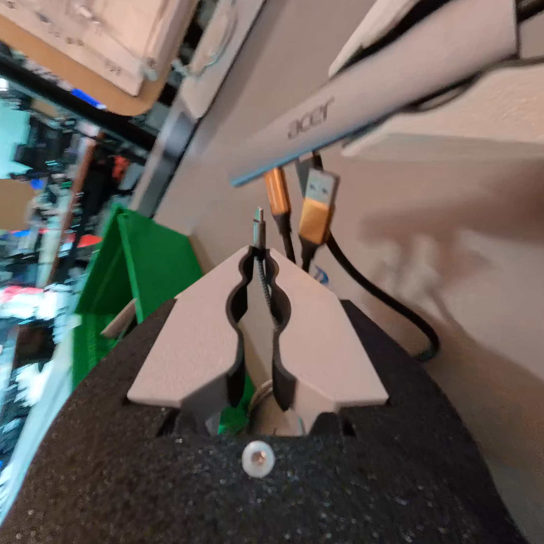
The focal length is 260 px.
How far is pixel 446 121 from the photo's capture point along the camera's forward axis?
0.08 m

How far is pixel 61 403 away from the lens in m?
0.67

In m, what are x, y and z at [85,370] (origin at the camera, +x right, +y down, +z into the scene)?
(-0.258, 0.136, 0.350)

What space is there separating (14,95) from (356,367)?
1780 millimetres

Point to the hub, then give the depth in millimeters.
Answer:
(304,129), 112 millimeters

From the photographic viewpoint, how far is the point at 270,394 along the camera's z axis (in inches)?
9.19

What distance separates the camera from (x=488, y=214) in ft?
0.50

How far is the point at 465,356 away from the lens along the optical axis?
0.15m

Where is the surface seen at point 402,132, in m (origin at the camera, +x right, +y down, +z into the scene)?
(0.041, -0.043, 0.086)

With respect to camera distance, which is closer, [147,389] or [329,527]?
[329,527]

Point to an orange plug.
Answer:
(276, 191)

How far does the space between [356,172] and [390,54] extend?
5.36 inches

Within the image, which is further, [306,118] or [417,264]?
[417,264]

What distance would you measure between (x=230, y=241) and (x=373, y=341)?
258 mm

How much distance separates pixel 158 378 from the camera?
0.07 metres

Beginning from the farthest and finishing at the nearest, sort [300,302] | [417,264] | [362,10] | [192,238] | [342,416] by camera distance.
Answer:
1. [192,238]
2. [362,10]
3. [417,264]
4. [300,302]
5. [342,416]

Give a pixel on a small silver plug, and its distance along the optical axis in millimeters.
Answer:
(258, 225), 140 millimeters

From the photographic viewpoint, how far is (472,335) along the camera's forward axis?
0.483 ft

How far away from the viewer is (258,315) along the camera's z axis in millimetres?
262

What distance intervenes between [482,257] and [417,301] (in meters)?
0.04
